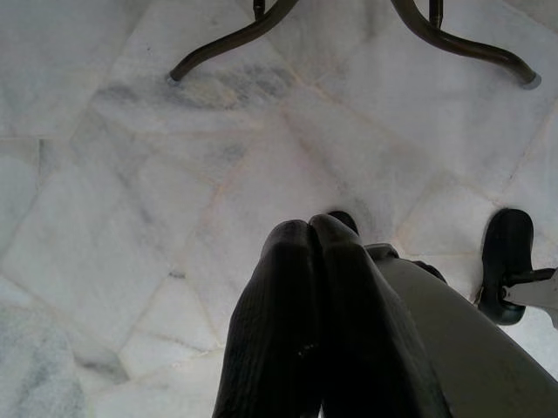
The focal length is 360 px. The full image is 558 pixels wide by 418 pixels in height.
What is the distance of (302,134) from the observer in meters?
0.659

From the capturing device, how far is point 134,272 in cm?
70.2

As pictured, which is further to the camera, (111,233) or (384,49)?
(111,233)

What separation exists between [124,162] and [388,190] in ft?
1.665

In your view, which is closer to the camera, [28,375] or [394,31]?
[394,31]

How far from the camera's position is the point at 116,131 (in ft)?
2.308

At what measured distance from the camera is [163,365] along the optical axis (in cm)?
69.8

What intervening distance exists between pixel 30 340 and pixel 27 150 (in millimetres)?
391

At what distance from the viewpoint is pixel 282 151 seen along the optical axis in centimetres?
66.3

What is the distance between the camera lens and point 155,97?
69.2cm

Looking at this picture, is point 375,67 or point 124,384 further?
point 124,384

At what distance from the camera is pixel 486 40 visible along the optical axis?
62.4 centimetres

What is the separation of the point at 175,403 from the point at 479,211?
0.676 m

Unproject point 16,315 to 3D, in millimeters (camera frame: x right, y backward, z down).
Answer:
(-552, -737, 225)

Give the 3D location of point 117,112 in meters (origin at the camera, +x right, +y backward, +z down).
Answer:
(-0.327, -0.703, -0.186)

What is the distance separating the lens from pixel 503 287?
59.9 centimetres

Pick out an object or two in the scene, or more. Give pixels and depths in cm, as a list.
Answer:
- white marble floor (104,175): 70.7 cm

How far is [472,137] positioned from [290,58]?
1.159ft
